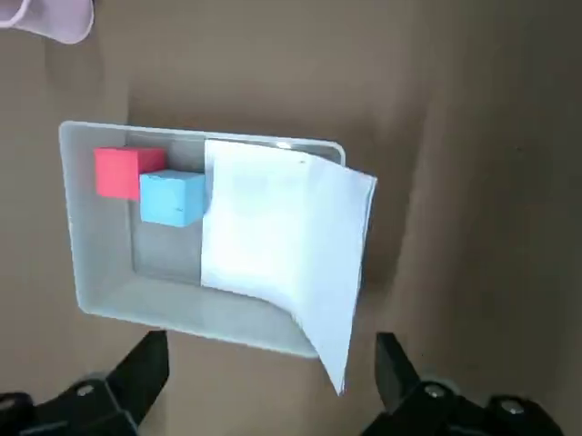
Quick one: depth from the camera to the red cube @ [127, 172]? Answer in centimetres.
That's 43.2cm.
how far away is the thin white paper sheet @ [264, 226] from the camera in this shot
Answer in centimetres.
Roughly 47.7cm from the viewpoint.
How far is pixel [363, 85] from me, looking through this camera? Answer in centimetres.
41.0cm or so.
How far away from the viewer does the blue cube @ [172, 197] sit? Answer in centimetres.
42.8cm or so.
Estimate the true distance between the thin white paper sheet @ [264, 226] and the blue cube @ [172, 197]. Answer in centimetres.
Roughly 12.4cm in a straight line.
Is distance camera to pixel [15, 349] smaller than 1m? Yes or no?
Yes.
